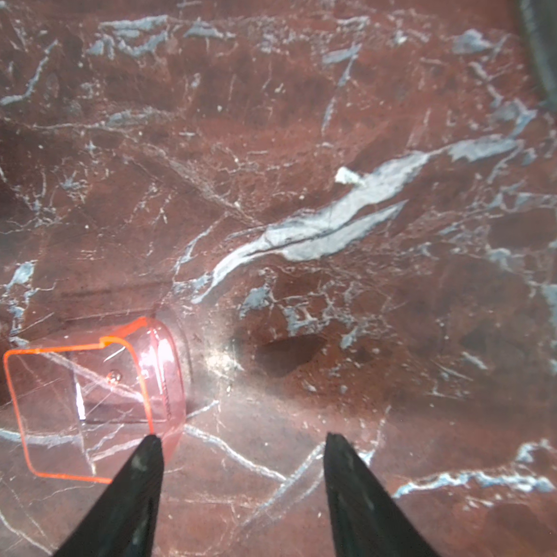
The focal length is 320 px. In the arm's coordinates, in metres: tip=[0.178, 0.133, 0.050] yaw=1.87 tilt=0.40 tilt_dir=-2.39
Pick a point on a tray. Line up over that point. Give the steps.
Tray: pixel (95, 403)
Going straight down, the gripper lands at: (261, 385)
Error right in the image ≈ -0.082 m
Error up in the image ≈ -0.017 m
Image right, in the arm's axes = (cos(yaw), sin(yaw)) = (cos(1.87), sin(1.87)) = (-0.295, 0.956)
Image up, in the arm's axes = (-sin(yaw), cos(yaw)) = (-0.956, -0.295)
Move = error right × image right + error up × image up = -0.082 × (-0.295, 0.956) + (-0.017) × (-0.956, -0.295) = (0.040, -0.073) m
New position = tip + move = (0.178, 0.133) + (0.040, -0.073) = (0.218, 0.060) m
Distance to move = √(0.040² + (-0.073)²) = 0.083 m
Already lined up (within 0.02 m)? 0.083 ≥ 0.02, so no
